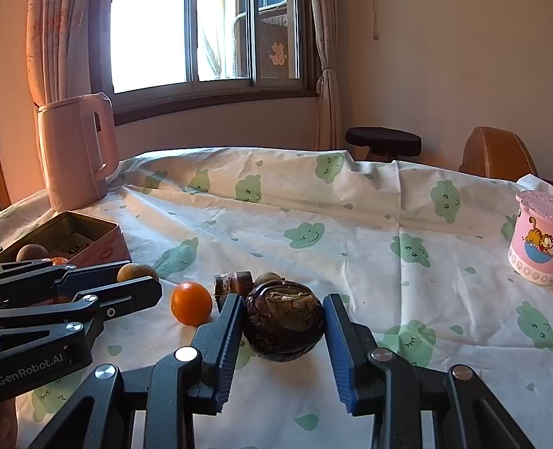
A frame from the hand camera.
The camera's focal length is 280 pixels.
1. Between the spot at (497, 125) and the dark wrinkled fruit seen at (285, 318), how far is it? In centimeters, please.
about 246.8 cm
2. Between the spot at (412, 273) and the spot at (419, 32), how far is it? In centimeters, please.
about 243.6 cm
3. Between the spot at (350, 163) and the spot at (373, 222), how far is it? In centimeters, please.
about 10.3 cm
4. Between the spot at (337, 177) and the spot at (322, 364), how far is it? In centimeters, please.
about 27.4 cm
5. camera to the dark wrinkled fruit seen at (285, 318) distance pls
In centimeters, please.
about 10.5 cm
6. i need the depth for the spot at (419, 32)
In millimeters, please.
about 1674 mm
